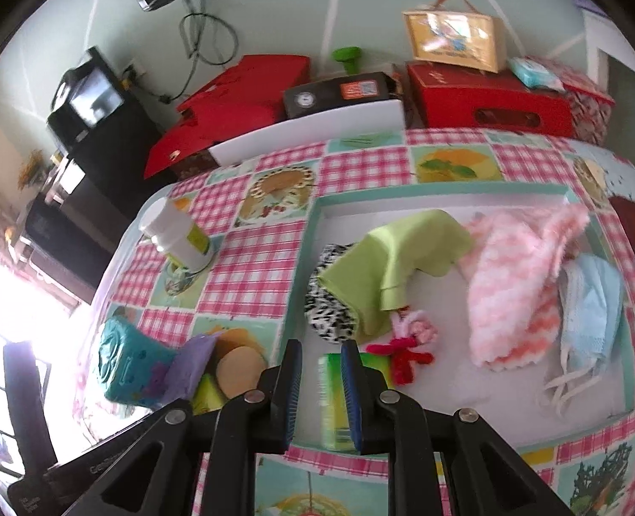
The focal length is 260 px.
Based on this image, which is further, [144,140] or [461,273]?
[144,140]

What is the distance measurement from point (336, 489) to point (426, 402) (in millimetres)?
94

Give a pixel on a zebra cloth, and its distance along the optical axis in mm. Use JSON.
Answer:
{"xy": [330, 319], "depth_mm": 184}

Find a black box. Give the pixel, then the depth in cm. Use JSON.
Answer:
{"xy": [338, 93], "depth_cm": 38.3}

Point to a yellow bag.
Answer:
[453, 36]

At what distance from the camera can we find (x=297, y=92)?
390 millimetres

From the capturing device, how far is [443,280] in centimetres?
20.1

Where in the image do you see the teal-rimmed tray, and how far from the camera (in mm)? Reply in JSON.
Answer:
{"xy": [440, 194], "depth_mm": 236}

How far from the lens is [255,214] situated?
1.140 feet

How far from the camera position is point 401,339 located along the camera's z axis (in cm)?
16.2

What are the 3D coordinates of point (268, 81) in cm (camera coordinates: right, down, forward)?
(-10.4, -38.3, 46.0)

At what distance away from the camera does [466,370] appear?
15.3 cm

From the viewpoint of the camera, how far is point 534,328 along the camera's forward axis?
0.447 feet

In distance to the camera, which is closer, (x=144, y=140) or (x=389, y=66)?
(x=389, y=66)

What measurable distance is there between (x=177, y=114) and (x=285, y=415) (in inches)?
39.39

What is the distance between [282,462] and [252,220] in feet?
0.940

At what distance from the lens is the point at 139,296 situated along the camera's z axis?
0.344m

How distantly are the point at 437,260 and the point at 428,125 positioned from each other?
0.337 meters

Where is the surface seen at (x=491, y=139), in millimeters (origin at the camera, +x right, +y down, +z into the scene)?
(248, -177, 284)

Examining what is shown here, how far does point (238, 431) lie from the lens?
5.7cm

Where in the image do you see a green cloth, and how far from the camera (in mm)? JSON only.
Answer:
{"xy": [398, 251], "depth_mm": 175}

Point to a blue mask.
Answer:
(592, 306)

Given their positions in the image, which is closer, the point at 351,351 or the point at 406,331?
the point at 351,351
